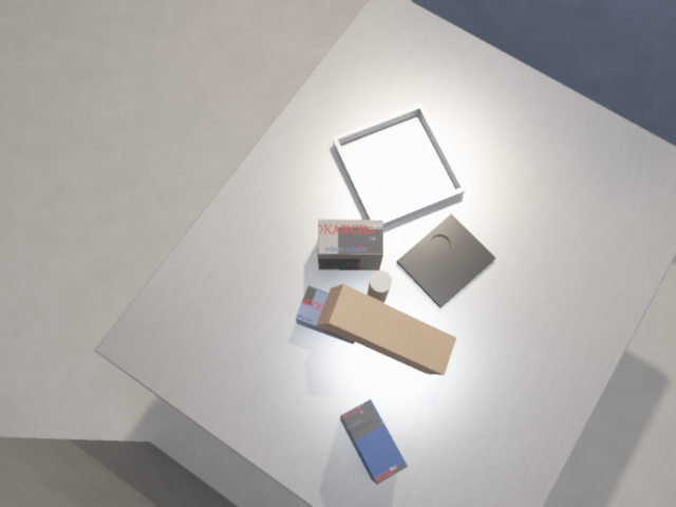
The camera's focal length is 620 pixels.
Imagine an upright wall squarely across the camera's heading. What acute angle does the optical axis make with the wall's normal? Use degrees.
73
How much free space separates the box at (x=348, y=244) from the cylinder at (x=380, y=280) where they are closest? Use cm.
2.3
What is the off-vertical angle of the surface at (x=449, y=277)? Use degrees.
90
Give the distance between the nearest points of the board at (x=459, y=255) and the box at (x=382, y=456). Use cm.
16.4
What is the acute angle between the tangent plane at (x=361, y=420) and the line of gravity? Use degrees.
90
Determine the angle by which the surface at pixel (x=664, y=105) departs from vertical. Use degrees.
0
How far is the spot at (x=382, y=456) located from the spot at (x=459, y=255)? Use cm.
30.7
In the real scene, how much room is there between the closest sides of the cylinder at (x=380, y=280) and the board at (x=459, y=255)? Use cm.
3.9
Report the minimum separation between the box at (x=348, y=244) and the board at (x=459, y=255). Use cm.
2.2
